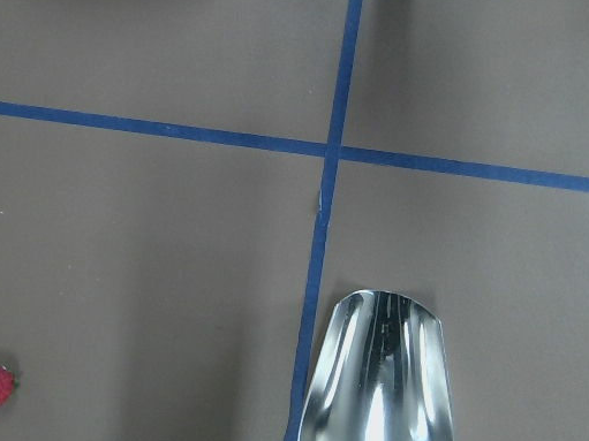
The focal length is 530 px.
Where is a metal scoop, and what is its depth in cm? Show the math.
Pixel: (375, 439)
Opposite edges: (308, 394), (448, 394)
Size in the image = 448 − 308 = 140 px
Physical size ≈ 9.2 cm
Distance from the camera = focal length × physical size / size in the image = 530 × 9.2 / 140 = 34.8 cm
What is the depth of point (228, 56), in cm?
39.6
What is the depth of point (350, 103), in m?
0.385
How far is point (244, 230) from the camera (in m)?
0.387
